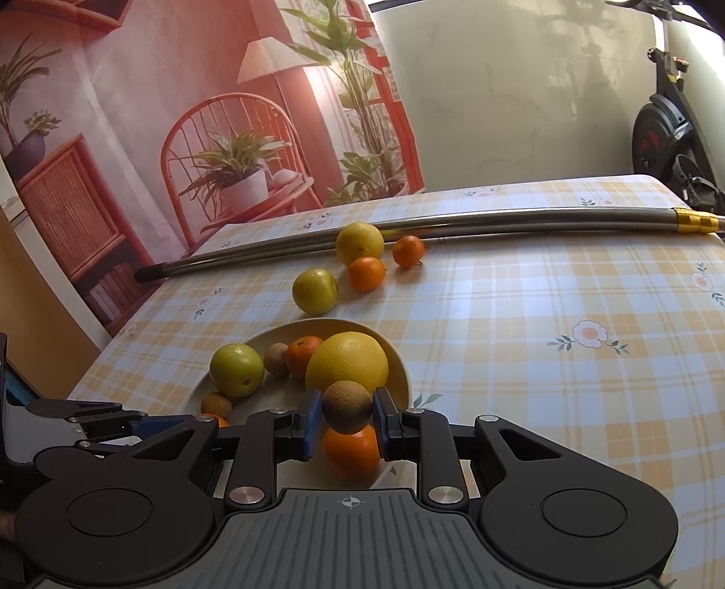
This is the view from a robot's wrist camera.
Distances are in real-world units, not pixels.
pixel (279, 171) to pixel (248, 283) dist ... 22.5 inches
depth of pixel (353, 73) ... 36.3 inches
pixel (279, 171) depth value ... 35.5 inches
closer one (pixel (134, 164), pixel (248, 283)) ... Pixel (248, 283)
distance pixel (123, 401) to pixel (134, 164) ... 23.7 inches
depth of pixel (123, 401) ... 14.0 inches
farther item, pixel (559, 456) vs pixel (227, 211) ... Pixel (227, 211)
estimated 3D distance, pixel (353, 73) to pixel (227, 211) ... 25.1 inches
